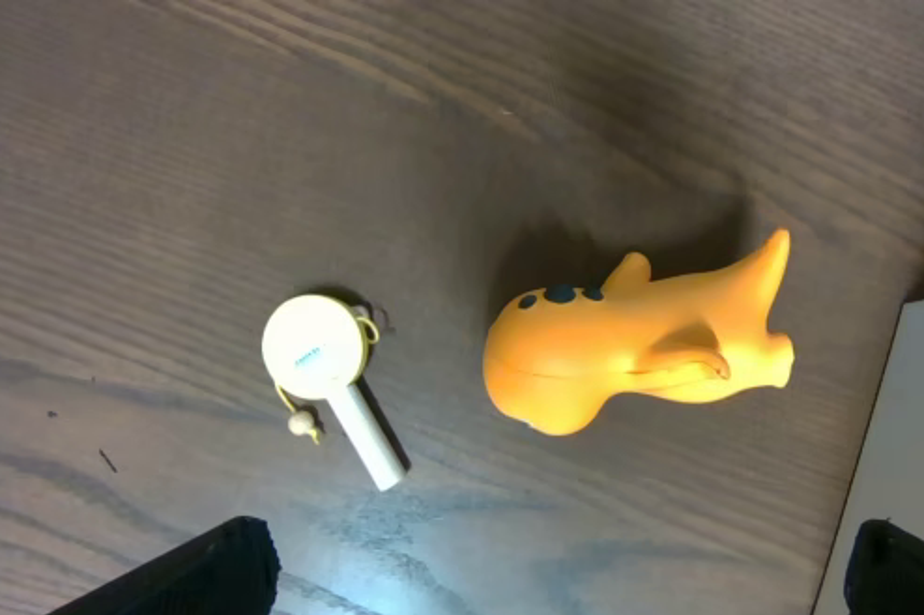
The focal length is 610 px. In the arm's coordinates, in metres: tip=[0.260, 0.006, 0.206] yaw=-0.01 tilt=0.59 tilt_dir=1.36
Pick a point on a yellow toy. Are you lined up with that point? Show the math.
Yellow toy: at (666, 337)
Spot straight below the gripper: (494, 452)
Offset right in the image ~ 0.069 m
Offset up in the image ~ 0.053 m
Image right, in the arm's axes = (cos(yaw), sin(yaw)) = (cos(-0.01), sin(-0.01)) = (1.000, -0.010)
Image up, in the arm's axes = (-sin(yaw), cos(yaw)) = (0.010, 1.000)
Move = offset right * image right + offset up * image up = 0.069 * (1.000, -0.010) + 0.053 * (0.010, 1.000) = (0.070, 0.052) m
New position = tip + move = (0.260, 0.006) + (0.070, 0.052) = (0.330, 0.058) m
Distance to move = sqrt(0.070**2 + 0.052**2) = 0.087 m
Lined up (within 0.02 m)? 0.087 >= 0.02, so no
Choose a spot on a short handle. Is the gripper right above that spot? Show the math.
Short handle: at (346, 400)
Spot straight below the gripper: (494, 452)
Offset right in the image ~ -0.071 m
Offset up in the image ~ 0.025 m
Image right, in the arm's axes = (cos(yaw), sin(yaw)) = (cos(-0.01), sin(-0.01)) = (1.000, -0.010)
Image up, in the arm's axes = (-sin(yaw), cos(yaw)) = (0.010, 1.000)
Move = offset right * image right + offset up * image up = -0.071 * (1.000, -0.010) + 0.025 * (0.010, 1.000) = (-0.071, 0.026) m
New position = tip + move = (0.260, 0.006) + (-0.071, 0.026) = (0.189, 0.032) m
Distance to move = sqrt((-0.071)**2 + 0.026**2) = 0.076 m
Lined up (within 0.02 m)? 0.076 >= 0.02, so no
